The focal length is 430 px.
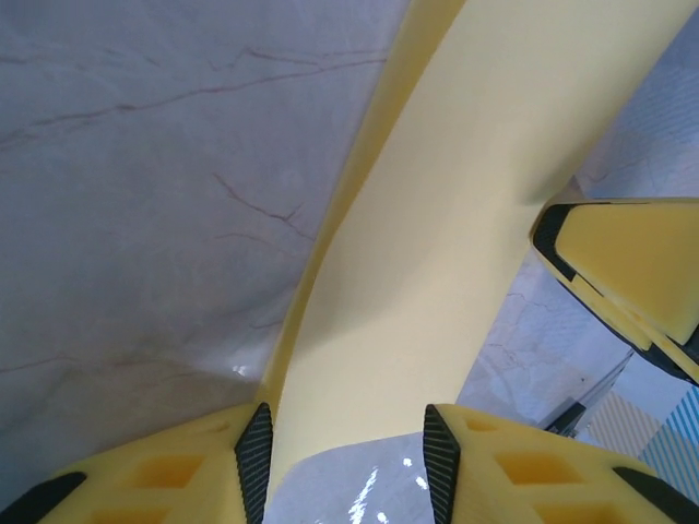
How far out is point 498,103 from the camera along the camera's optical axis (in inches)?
3.84

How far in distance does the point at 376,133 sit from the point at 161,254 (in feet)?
0.139

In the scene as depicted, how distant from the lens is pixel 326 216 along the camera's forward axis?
0.261ft

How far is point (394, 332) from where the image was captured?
118mm

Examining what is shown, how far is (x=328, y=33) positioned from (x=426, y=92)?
0.026m

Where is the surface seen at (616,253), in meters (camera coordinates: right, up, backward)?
(0.074, 0.003, -0.115)

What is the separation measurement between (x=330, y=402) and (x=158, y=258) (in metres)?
0.068

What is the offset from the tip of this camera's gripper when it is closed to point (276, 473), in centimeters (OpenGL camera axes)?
(-1.8, -2.1, -2.0)

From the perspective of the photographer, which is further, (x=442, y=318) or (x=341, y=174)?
(x=442, y=318)

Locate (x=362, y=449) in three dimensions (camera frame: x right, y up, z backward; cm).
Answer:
(0.6, -6.2, -14.3)

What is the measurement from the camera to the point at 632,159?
18.4 centimetres

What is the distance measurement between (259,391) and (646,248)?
4.02 inches

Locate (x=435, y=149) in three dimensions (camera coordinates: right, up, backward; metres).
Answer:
(0.019, 0.024, -0.091)

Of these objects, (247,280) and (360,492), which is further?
(360,492)

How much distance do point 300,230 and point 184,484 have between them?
0.048 meters

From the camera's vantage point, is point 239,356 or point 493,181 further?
point 493,181

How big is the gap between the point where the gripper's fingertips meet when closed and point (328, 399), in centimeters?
2.0

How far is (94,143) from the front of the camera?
0.162 ft

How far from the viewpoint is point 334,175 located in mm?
76

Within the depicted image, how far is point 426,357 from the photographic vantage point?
0.140 m

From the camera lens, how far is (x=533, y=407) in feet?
1.023

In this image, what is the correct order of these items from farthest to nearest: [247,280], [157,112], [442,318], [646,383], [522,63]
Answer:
[646,383]
[442,318]
[522,63]
[247,280]
[157,112]

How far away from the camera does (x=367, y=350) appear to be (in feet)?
0.371

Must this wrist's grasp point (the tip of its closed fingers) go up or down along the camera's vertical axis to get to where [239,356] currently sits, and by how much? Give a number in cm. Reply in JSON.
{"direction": "up", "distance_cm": 1.7}

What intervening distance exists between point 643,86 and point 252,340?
16.1cm

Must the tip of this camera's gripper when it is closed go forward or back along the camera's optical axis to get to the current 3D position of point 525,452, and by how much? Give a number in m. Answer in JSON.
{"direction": "back", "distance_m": 0.024}

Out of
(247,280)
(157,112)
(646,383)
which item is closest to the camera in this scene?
(157,112)
